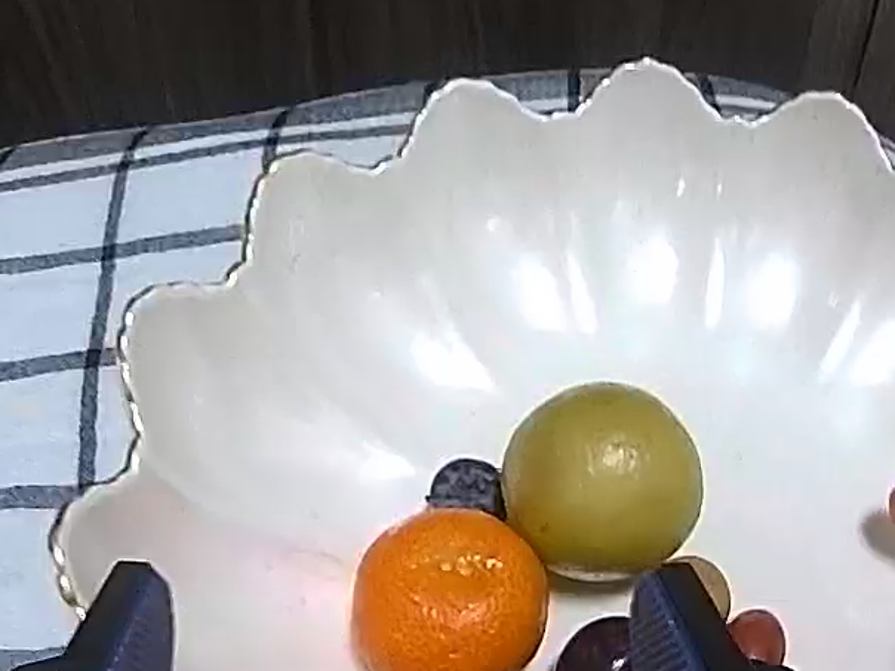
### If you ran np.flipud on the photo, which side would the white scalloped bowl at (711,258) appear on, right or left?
Right

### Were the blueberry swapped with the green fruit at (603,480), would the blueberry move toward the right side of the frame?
Yes

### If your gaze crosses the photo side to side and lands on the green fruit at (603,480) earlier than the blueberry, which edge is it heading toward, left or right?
Left

